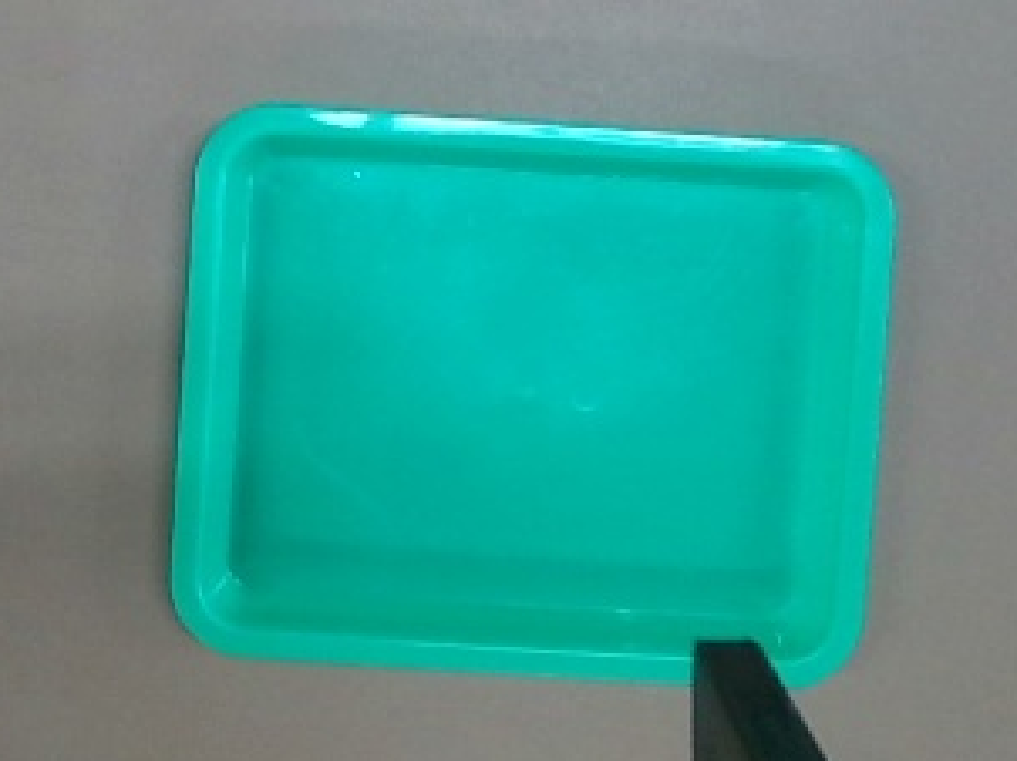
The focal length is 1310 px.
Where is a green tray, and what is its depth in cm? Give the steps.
Position in the image: (533, 409)
Opposite edges: (182, 376), (878, 421)
Size in pixels = sqrt((878 - 182)**2 + (421 - 376)**2) = 697 px
Actual size ~ 33.2 cm
Depth = focal length * actual size / size in pixels = 1310 * 33.2 / 697 = 62.4 cm
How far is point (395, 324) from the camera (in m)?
0.644
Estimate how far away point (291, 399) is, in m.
0.645
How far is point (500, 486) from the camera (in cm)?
64.7
